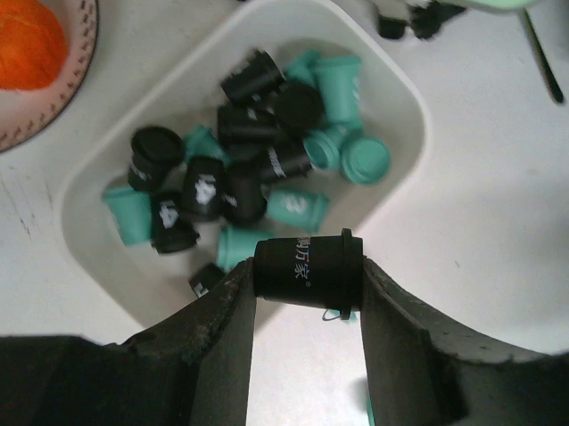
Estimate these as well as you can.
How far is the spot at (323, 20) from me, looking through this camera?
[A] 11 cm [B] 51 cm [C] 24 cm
C
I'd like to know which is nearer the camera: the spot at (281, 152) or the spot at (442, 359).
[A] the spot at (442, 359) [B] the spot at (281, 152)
A
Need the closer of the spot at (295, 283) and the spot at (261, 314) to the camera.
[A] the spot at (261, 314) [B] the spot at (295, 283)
B
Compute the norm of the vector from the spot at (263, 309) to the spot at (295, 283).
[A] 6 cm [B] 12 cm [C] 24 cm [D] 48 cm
B
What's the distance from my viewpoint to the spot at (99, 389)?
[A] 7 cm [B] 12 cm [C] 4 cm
C
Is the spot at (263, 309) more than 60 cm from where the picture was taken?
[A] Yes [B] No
B
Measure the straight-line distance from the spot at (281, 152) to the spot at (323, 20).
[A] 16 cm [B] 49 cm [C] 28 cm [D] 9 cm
D
